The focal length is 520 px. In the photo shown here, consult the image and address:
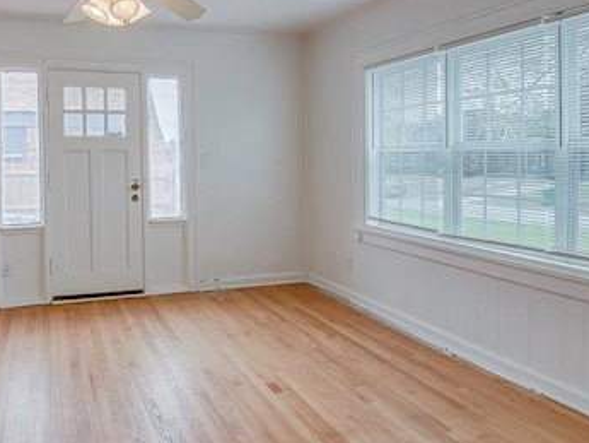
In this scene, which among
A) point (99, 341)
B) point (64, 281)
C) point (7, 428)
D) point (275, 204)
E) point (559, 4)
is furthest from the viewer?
point (275, 204)

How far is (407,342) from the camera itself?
3.82 meters

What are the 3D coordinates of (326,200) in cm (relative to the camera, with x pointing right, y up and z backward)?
(27, 21, -498)

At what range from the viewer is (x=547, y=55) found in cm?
296

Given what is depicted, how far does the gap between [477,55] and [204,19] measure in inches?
88.5

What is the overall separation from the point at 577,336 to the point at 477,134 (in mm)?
1227

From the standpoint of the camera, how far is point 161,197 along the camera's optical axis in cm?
469

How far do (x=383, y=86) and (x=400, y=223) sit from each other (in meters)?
1.08

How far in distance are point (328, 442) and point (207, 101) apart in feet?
10.5

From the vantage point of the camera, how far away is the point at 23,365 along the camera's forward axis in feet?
10.00

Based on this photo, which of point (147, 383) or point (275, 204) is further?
point (275, 204)

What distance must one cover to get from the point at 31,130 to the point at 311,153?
104 inches

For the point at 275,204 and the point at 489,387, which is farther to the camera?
the point at 275,204

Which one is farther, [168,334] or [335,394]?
[168,334]

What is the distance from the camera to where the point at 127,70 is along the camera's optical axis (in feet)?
14.2

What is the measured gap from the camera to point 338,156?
4743 mm

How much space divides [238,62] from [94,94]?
1.40 meters

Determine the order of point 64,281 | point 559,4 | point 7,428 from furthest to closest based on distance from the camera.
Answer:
point 64,281 > point 559,4 > point 7,428

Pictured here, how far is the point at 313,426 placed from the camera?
262 cm

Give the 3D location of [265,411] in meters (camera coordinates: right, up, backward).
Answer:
(-0.17, -0.94, -2.73)

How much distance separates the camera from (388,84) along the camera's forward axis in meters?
4.14

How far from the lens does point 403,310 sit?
4.12m

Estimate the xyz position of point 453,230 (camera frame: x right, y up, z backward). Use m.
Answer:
(1.01, -0.03, -3.68)
